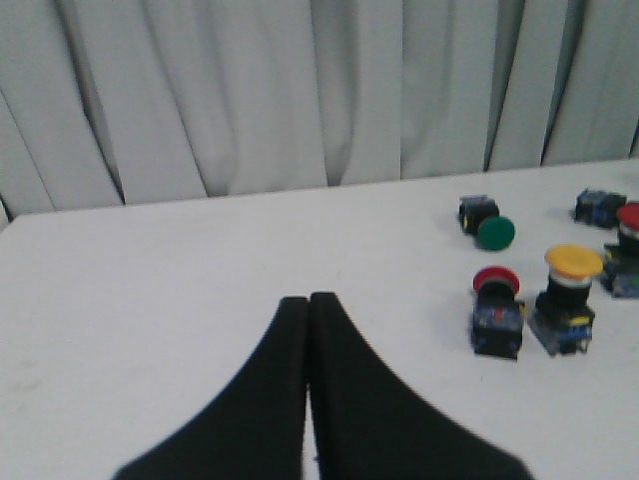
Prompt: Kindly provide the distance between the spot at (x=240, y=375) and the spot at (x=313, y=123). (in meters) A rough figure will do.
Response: 0.57 meters.

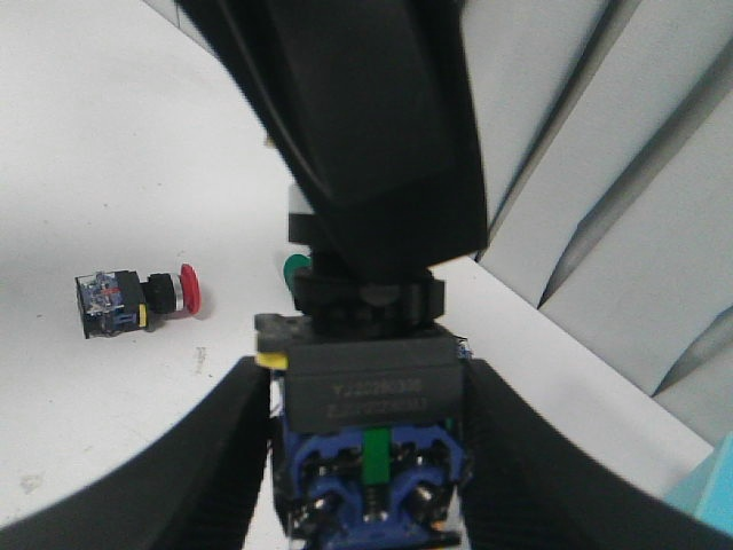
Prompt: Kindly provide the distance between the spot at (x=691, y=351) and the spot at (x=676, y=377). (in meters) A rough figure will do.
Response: 0.03 meters.

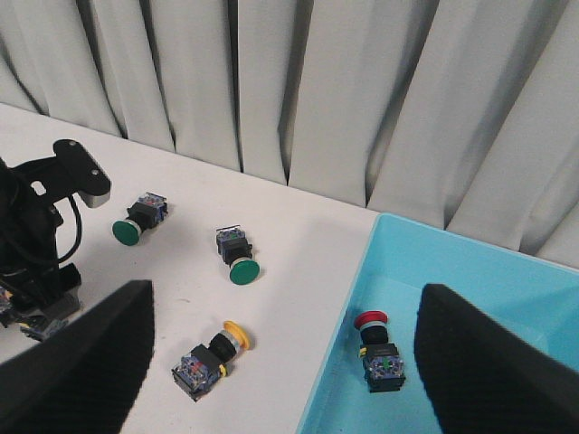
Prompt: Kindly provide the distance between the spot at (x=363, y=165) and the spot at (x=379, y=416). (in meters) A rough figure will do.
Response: 0.31 meters.

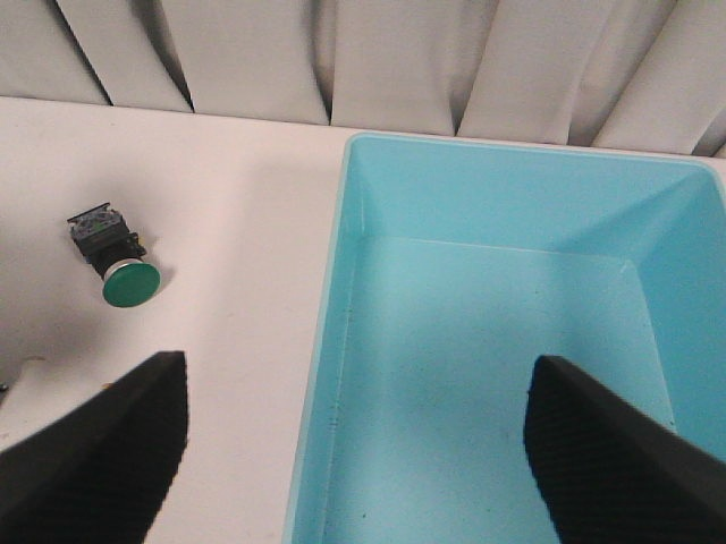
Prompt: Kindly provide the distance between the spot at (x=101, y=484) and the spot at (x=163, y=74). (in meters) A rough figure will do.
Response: 0.46 meters.

